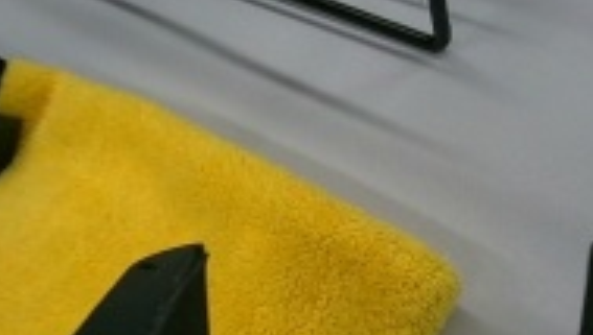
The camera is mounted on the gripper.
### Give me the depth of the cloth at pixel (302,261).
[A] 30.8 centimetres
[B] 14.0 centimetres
B

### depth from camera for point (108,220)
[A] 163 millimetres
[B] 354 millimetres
A

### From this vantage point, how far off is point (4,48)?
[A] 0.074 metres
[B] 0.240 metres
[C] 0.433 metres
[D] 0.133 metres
B

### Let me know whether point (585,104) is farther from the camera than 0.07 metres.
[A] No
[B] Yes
B

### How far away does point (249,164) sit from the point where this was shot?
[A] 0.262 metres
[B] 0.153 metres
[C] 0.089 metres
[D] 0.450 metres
B

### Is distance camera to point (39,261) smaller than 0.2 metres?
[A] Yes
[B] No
A

